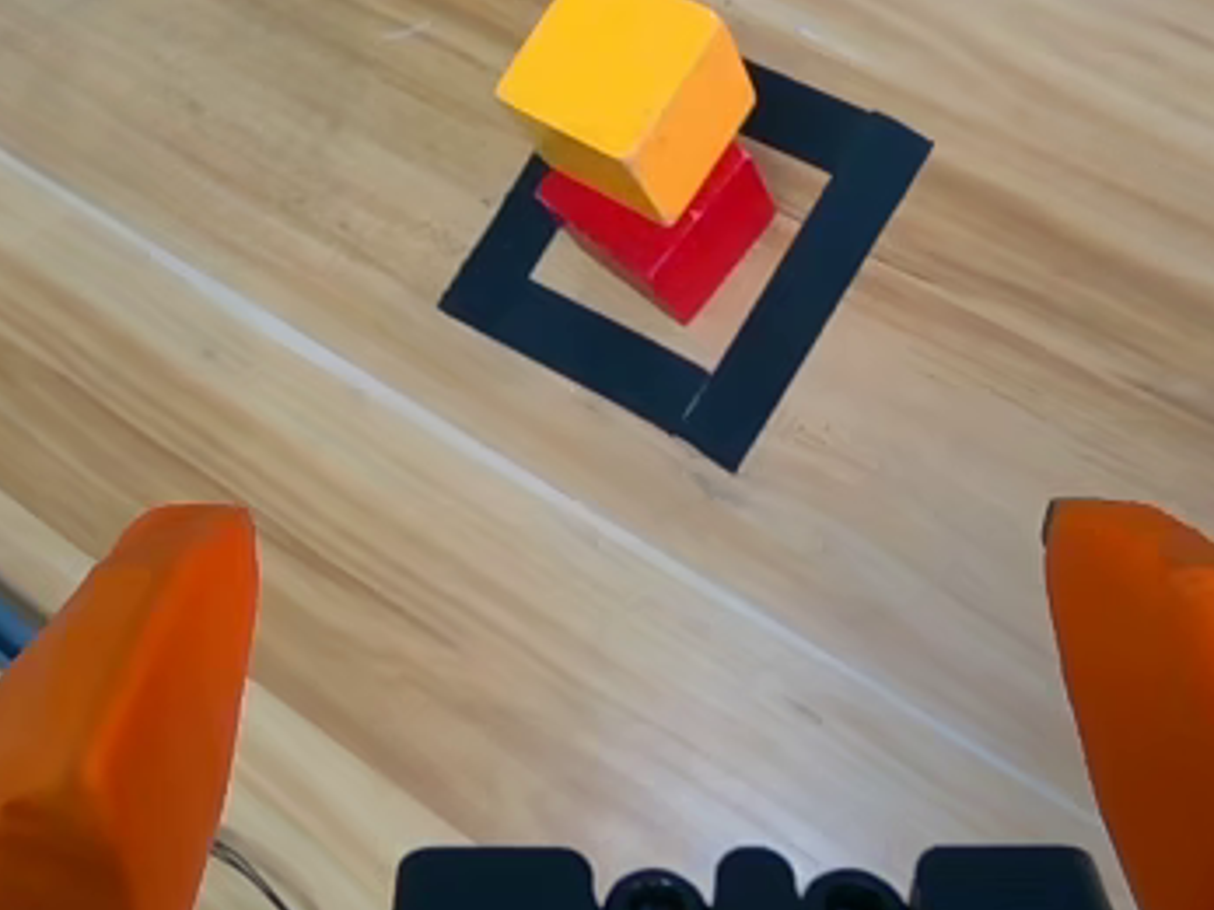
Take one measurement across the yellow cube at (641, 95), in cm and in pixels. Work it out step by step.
Actual span ~ 5.1 cm
Endpoints: (535, 26), (723, 148)
Span in pixels = sqrt((723 - 535)**2 + (148 - 26)**2) = 224 px
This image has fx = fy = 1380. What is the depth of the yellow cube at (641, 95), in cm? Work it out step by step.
Distance = focal length * actual span / span in pixels = 1380 * 5.1 / 224 = 31.4 cm
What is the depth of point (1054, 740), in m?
0.325
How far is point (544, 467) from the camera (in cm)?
37.7
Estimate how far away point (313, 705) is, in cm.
38.4
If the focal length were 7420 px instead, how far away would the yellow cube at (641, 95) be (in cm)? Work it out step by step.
Distance = focal length * actual span / span in pixels = 7420 * 5.1 / 224 = 168.9 cm
